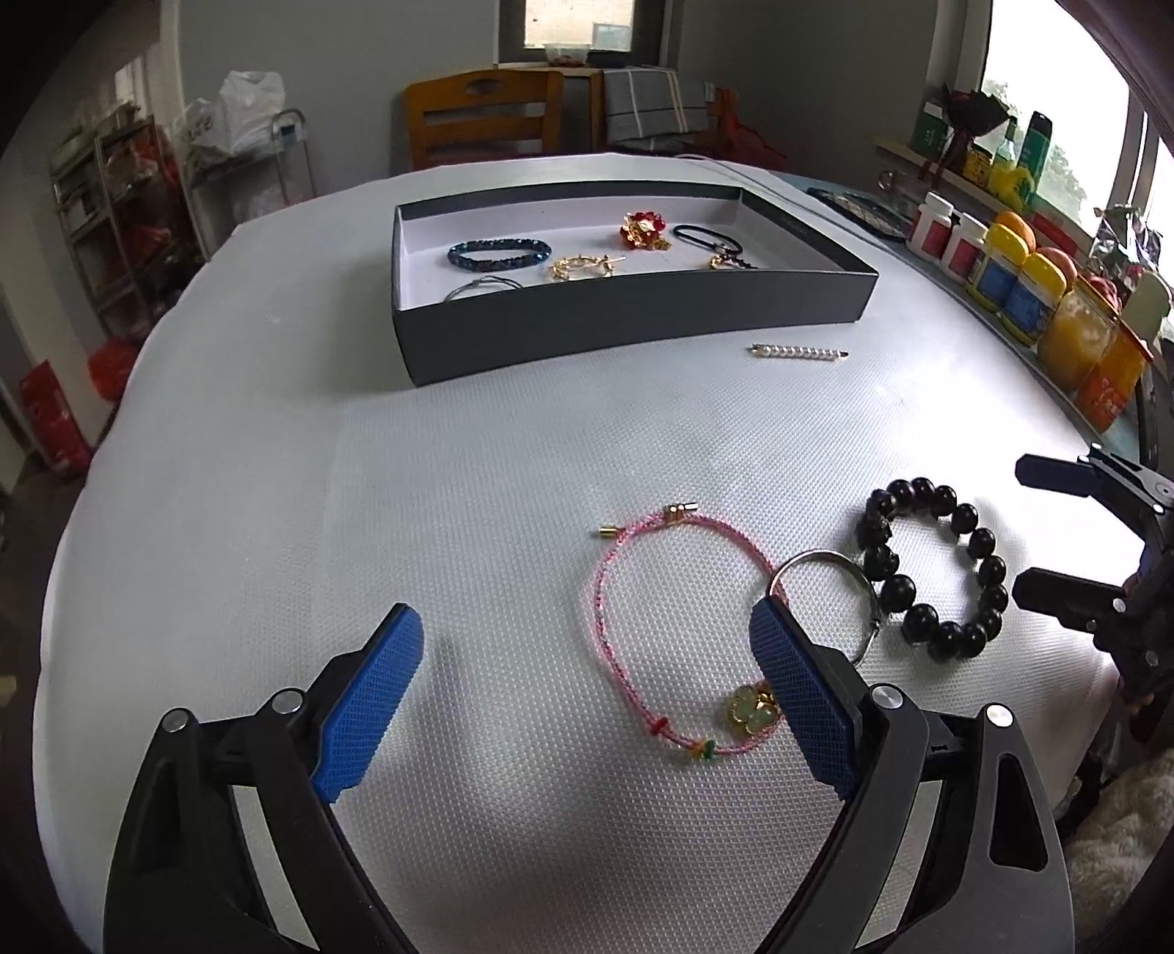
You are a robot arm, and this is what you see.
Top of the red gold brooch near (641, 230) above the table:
0.025 m.
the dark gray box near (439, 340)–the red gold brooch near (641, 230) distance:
0.188 m.
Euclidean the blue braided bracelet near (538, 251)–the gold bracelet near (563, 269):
0.045 m.
